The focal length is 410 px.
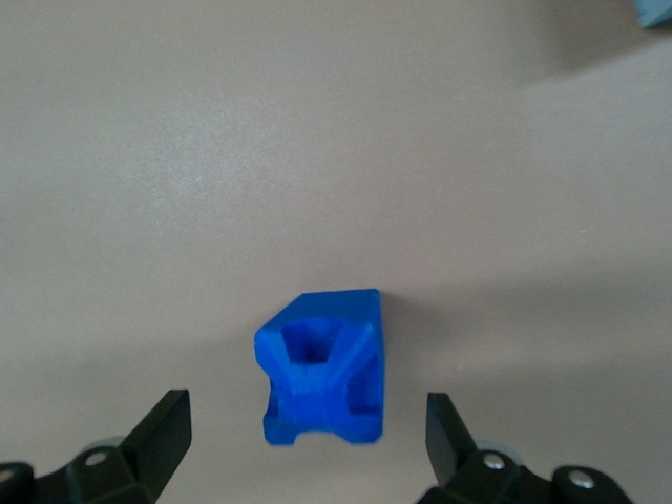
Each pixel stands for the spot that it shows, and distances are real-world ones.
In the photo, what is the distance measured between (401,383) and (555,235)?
115 mm

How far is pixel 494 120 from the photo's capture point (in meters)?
0.210

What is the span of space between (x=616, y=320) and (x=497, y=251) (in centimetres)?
7.2

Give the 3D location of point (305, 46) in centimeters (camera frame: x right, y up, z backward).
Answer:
(-1.9, 11.2, -21.8)

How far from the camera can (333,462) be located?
23.2 centimetres

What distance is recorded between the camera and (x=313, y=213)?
0.734 ft

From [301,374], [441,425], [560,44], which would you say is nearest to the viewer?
[441,425]

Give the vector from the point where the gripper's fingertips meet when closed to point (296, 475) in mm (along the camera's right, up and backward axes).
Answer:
(-16, -77, -80)

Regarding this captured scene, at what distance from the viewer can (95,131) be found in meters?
0.234

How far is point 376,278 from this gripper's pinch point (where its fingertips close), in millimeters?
83

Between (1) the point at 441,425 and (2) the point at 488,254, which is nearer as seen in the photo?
(1) the point at 441,425

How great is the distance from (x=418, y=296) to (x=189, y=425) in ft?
0.426

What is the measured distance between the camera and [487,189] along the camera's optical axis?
21.3 cm

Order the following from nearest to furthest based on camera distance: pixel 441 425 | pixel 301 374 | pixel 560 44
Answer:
pixel 441 425, pixel 301 374, pixel 560 44

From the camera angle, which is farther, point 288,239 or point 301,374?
point 288,239

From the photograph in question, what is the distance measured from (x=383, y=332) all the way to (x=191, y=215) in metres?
0.127

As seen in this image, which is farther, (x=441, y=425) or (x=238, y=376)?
(x=238, y=376)

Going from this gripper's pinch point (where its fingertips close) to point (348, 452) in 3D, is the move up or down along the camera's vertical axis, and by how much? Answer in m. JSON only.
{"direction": "down", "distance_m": 0.061}

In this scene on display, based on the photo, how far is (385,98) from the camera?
21.5 cm

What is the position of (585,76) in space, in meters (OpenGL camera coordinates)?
(0.125, 0.090, -0.204)

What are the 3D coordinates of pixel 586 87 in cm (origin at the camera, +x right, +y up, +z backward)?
(12.5, 8.4, -20.4)

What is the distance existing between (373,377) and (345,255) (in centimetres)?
8.4

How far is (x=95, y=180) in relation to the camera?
9.30 inches

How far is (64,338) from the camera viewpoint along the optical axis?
245 millimetres

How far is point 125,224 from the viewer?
0.236m

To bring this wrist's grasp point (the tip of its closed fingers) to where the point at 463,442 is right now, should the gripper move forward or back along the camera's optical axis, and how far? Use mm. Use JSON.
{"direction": "back", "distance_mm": 47}

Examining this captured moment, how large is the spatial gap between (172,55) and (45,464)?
0.861 feet
